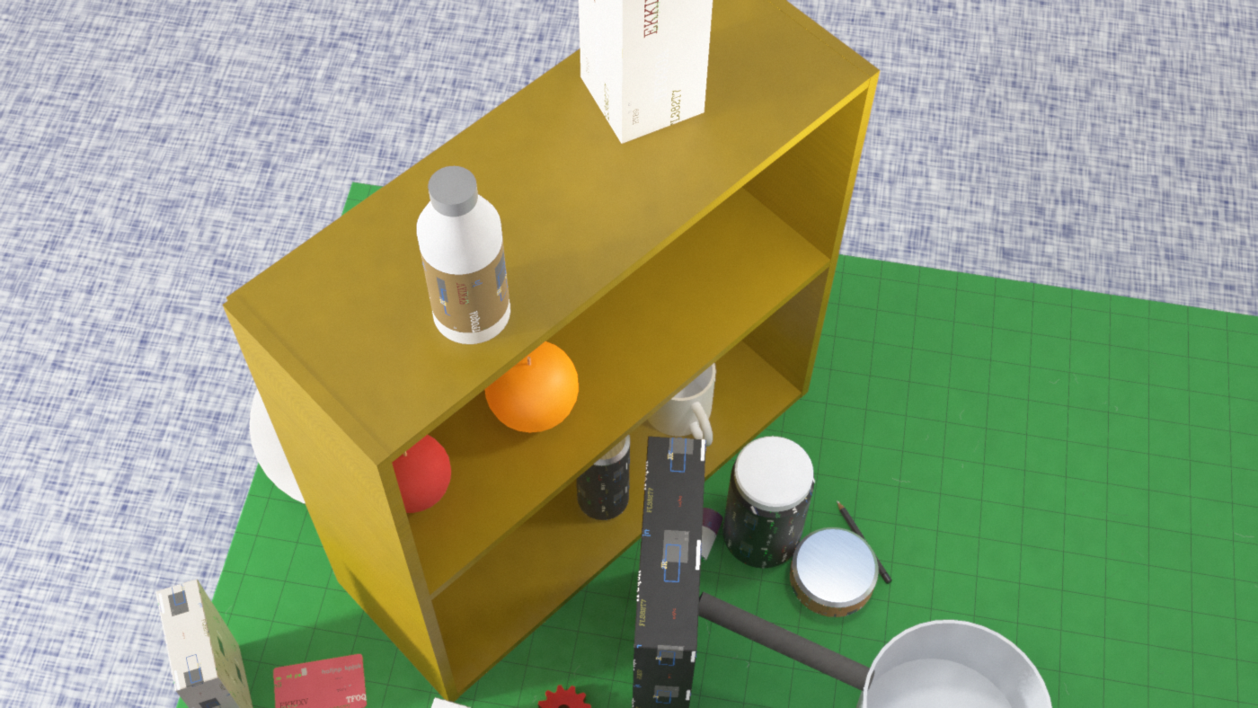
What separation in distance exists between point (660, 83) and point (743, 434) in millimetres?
570

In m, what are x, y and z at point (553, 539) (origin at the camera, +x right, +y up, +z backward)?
(-0.077, -0.188, -1.530)

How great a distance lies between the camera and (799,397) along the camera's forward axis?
1.624 meters

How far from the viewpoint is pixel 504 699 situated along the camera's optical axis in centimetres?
145.8

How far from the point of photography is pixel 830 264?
1.408 metres

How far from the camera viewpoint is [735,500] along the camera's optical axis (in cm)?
143.3

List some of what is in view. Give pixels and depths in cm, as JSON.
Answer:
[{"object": "pencil", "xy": [858, 532], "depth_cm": 154.2}, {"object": "card", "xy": [322, 684], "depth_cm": 146.3}]

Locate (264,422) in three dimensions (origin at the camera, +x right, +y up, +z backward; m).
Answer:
(-0.382, -0.072, -1.589)

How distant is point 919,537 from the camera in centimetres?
154.7

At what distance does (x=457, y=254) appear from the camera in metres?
0.966

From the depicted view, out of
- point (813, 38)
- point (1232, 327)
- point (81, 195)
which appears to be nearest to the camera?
point (813, 38)

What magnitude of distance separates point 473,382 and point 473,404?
0.924 ft

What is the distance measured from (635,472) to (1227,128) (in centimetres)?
154.3

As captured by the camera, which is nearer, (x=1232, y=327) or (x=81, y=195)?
(x=1232, y=327)

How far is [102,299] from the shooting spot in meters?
2.411

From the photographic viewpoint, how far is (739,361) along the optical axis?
5.374 ft

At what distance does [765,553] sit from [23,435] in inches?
51.95
